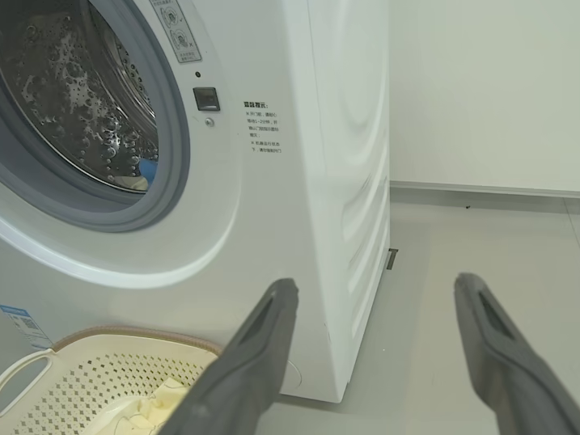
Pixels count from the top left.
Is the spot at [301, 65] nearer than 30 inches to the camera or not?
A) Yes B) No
A)
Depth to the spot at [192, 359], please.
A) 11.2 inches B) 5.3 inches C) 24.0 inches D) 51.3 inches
C)
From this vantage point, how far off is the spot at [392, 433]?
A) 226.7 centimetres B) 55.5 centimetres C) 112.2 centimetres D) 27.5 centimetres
B)
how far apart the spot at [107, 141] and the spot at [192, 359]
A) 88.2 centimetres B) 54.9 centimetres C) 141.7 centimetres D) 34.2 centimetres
D)
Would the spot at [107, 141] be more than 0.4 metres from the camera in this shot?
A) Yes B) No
A)
